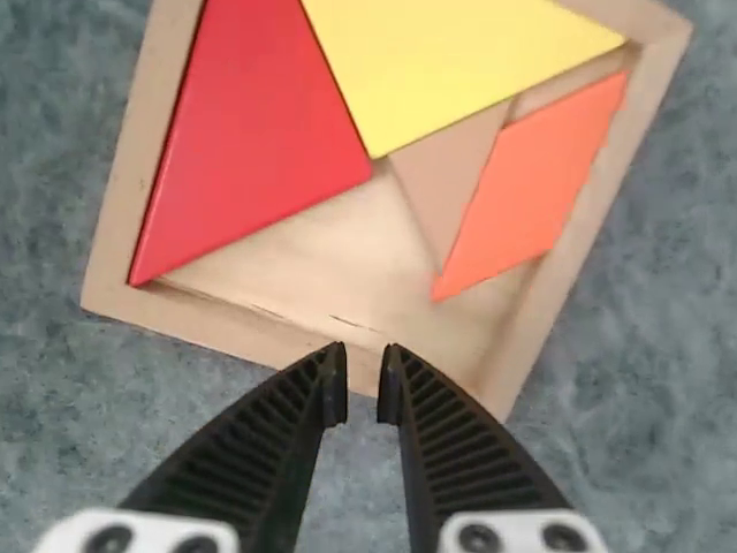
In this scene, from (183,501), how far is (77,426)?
0.097 metres

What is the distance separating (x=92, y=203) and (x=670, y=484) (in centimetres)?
20.1

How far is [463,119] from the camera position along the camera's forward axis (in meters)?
0.132

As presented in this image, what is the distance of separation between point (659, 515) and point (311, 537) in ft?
0.394

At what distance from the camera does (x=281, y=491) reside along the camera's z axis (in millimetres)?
84

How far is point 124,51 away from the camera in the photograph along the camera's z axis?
0.129m

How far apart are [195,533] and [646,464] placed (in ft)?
0.515

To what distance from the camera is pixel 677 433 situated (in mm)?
172

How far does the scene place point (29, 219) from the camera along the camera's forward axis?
13.7cm

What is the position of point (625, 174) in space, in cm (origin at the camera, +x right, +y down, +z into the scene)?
(7.0, -2.9, 14.8)

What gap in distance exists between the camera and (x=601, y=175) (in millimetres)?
139

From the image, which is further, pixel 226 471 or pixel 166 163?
pixel 166 163

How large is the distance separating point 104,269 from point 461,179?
0.314 ft

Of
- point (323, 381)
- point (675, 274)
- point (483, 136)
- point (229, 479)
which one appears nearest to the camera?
point (229, 479)

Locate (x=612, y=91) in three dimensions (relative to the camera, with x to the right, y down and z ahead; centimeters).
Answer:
(5.9, -4.8, 13.4)

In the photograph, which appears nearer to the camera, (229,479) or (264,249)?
(229,479)

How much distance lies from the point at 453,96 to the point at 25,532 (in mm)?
184

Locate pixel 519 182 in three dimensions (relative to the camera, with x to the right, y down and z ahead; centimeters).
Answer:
(3.7, -2.5, 13.8)

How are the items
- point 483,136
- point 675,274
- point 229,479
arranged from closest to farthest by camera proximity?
point 229,479
point 483,136
point 675,274

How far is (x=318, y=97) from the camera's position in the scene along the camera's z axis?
0.416ft

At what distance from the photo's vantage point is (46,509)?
161 millimetres

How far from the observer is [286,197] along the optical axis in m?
0.133

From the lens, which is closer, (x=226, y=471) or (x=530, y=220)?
(x=226, y=471)
